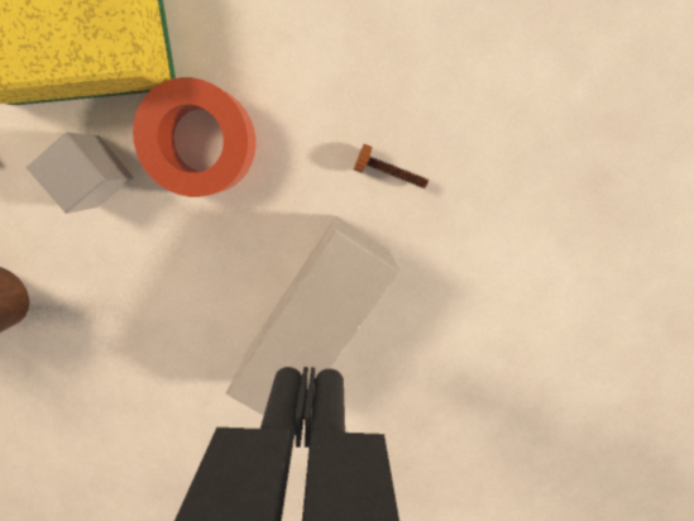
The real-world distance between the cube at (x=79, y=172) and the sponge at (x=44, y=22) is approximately 6 centimeters.
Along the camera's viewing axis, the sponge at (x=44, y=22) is 15 centimeters out.
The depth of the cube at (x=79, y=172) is 17 centimeters.
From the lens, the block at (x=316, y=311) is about 18 centimeters away.
